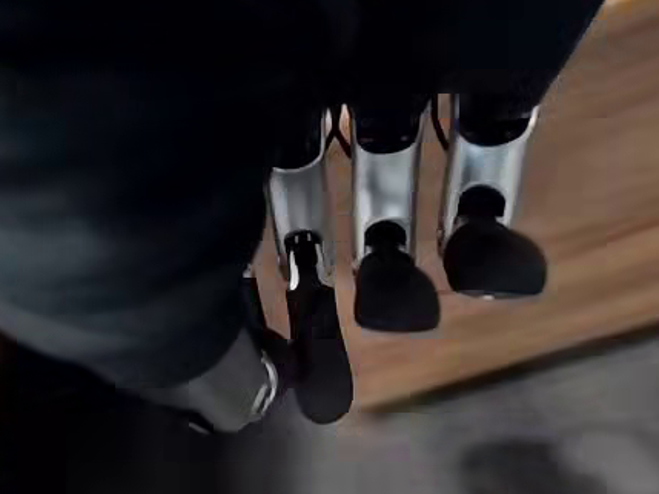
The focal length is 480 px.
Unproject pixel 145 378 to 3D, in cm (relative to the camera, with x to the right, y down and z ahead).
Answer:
(-3.6, 2.6, 9.0)

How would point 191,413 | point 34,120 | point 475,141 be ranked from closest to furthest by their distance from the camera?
point 34,120 < point 191,413 < point 475,141

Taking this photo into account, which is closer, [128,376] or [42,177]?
[42,177]

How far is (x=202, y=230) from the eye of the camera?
0.238 feet

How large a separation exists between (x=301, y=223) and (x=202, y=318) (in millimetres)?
62

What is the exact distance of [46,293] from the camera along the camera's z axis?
0.230ft

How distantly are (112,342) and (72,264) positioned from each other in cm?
2.2

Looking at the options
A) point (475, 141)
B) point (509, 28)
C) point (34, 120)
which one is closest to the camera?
point (34, 120)

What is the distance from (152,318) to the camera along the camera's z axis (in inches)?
3.11

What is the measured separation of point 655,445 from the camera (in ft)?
1.714

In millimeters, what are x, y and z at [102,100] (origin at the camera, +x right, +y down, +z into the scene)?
(-25, -16, 54)

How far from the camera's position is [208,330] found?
8.9cm

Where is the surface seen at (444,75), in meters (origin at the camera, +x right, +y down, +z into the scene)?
(0.019, -0.028, 0.088)

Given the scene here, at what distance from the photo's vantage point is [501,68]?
8.9 cm

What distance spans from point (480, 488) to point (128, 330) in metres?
0.563

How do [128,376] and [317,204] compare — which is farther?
[317,204]

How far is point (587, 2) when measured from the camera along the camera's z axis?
0.081m

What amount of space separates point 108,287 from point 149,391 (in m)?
0.034

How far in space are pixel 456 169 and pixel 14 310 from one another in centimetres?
11.3

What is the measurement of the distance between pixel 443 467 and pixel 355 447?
10.8 cm

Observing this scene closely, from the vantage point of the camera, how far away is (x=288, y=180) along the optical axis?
5.32 inches

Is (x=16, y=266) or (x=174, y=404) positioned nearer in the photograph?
(x=16, y=266)

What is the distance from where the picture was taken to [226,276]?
83 millimetres
